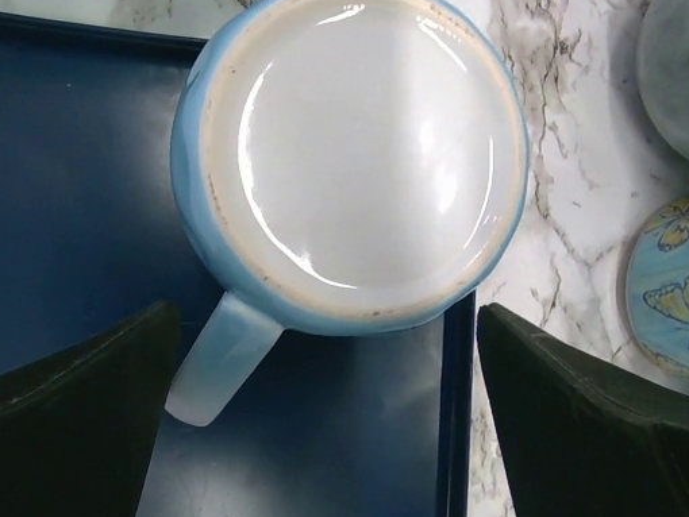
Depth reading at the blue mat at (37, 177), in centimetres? 17.8
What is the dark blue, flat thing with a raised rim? A tray.
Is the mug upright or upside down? Upside down.
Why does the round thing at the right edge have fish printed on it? Those are butterflies, not fish.
